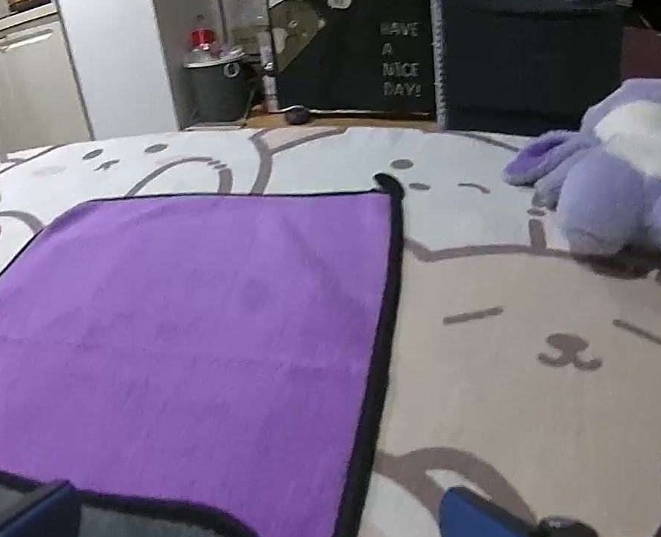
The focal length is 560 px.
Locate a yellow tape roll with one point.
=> I can't tell, because I don't see any yellow tape roll.
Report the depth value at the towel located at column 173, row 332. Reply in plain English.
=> 29.9 centimetres.
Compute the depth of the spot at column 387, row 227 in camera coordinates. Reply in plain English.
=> It's about 38.2 centimetres away.
